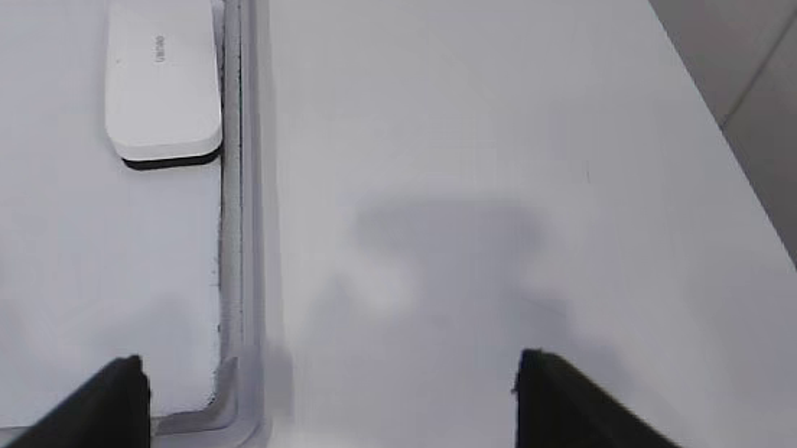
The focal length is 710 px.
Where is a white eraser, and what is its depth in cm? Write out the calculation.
Position in the image: (163, 113)
Opposite edges: (106, 81), (218, 81)
Size in pixels = 218 - 106 = 112 px
Physical size ≈ 6.4 cm
Depth = focal length * physical size / size in pixels = 710 * 6.4 / 112 = 40.6 cm
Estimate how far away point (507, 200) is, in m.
0.408
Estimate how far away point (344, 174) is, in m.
0.415
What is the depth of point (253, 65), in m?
0.465
